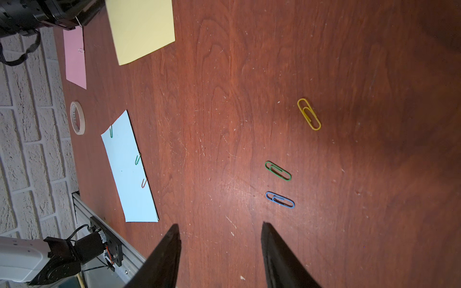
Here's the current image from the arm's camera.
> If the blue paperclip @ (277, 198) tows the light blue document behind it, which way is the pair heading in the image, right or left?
right
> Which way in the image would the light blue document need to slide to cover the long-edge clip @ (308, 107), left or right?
right
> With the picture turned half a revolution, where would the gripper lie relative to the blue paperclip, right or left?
right
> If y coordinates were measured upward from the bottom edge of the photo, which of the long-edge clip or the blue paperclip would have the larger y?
the long-edge clip
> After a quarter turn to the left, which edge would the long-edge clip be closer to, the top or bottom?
top
